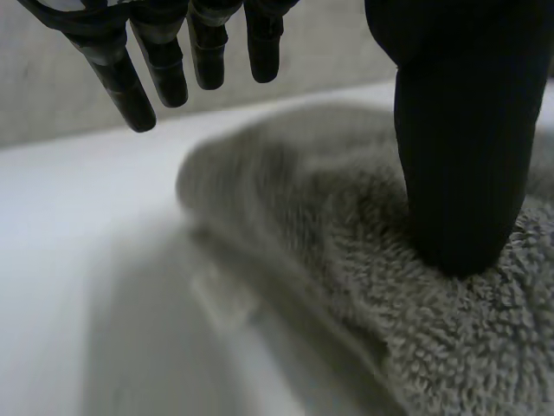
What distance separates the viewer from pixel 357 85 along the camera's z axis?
2.458ft

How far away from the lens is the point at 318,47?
0.67m

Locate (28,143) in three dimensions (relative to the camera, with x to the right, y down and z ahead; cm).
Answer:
(-37.9, -10.3, 51.1)

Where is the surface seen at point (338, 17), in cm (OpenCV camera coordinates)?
(12.0, -38.1, 66.6)

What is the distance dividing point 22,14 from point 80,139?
6.80 inches

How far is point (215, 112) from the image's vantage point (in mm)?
616

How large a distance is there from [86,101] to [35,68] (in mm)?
74

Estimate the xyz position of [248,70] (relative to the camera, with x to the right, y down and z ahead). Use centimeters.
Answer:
(-5.5, -25.9, 62.5)

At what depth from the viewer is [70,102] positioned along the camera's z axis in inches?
20.41

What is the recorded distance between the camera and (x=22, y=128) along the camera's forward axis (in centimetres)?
50.3

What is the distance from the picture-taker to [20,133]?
504 millimetres

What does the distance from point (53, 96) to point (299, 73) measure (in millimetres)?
428

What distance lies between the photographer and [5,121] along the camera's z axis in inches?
19.36

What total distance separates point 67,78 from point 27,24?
0.249ft

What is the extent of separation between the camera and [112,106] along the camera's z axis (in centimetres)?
54.7

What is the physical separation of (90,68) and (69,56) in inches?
1.16

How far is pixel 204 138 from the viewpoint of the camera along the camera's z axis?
1.664ft
